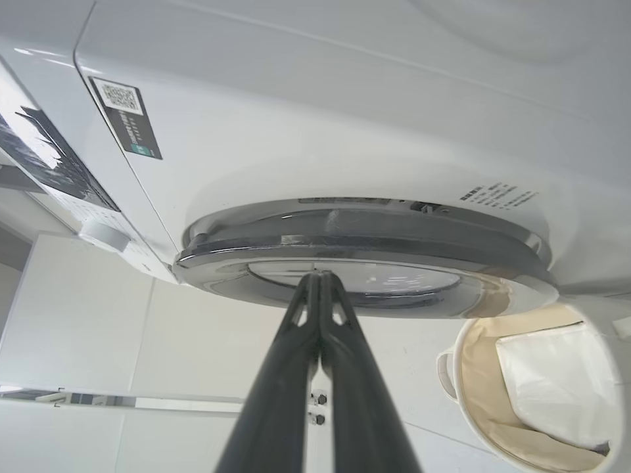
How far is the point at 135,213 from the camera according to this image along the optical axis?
1.071ft

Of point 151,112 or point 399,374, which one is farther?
point 399,374

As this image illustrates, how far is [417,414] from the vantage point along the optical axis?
0.913 metres

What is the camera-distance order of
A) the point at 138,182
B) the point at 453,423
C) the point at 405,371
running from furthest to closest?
the point at 405,371 > the point at 453,423 > the point at 138,182

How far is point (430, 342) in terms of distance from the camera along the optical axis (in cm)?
94.2

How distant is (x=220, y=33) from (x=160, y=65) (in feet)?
0.126

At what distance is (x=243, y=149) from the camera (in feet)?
0.680

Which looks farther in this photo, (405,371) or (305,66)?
(405,371)

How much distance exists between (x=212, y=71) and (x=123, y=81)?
1.80 inches

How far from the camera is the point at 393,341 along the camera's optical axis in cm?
111.8

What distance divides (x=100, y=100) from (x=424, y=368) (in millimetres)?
988

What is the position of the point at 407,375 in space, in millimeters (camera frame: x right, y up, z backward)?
(285, -435, -1005)

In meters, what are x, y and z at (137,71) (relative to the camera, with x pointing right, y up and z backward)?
(-0.089, 0.082, -0.160)

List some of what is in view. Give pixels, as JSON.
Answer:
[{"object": "door", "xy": [362, 246]}]

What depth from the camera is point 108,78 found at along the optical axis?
16.4cm

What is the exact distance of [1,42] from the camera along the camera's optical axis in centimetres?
14.9

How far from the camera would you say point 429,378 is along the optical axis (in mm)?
905
